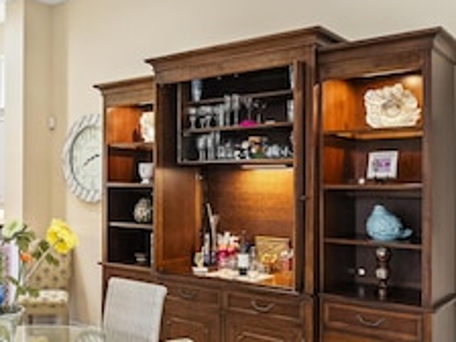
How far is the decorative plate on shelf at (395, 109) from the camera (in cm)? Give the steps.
Edge pixels: (363, 105), (420, 105)
True span ≈ 34.6 cm
Span in the image = 420 - 363 = 57 px
Focal length ≈ 580 px
Distance from the camera = focal length · true span / span in the image = 580 · 34.6 / 57 = 352.1 cm
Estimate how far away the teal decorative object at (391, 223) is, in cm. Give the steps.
Edge pixels: (365, 230), (412, 230)
True span ≈ 28.0 cm
Span in the image = 412 - 365 = 47 px
Distance from the camera = focal length · true span / span in the image = 580 · 28.0 / 47 = 345.5 cm
